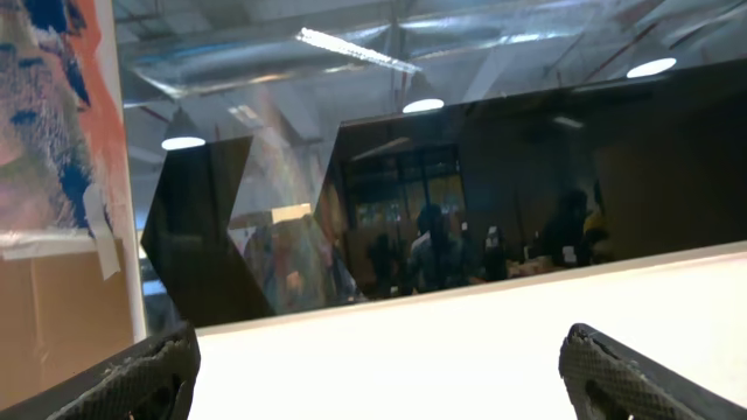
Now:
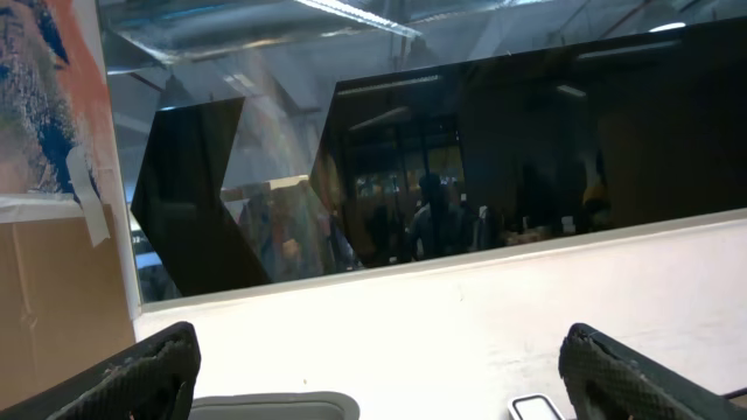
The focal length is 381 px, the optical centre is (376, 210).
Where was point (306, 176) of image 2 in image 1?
[308, 206]
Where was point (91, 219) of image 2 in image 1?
[103, 253]
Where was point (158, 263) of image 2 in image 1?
[163, 292]
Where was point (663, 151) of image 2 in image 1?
[661, 180]
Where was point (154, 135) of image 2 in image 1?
[166, 172]
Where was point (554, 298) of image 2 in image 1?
[557, 328]
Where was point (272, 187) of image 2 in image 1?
[275, 217]
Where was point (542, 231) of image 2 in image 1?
[543, 261]
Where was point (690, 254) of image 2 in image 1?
[693, 283]
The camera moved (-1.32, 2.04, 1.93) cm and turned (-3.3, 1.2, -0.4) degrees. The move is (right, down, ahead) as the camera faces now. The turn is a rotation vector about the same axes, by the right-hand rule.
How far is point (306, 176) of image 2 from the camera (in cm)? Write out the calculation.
Same point in image 1: (308, 206)
Lens distortion: small
With the camera's turn undone = (308, 206) rotated by (3.3, -1.2, 0.4) degrees = (300, 183)
Shift in y = 183 - 176 = 7 px, too small to triangulate
Depth by eye: about 84.9 cm
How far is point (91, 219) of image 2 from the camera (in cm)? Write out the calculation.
Same point in image 1: (103, 253)
Lens distortion: small
With the camera's turn undone = (103, 253) rotated by (3.3, -1.2, 0.4) degrees = (92, 229)
Shift in y = 229 - 219 = 10 px
Pixels from centre = 229 - 210 = 19 px
Depth = (focal length * move down - pixels from centre * move ahead) / shift = (381 * 2.04 - 19 * 1.93) / 10 = (777.24 - 36.67) / 10 = 740.57 / 10 = 74.1 cm
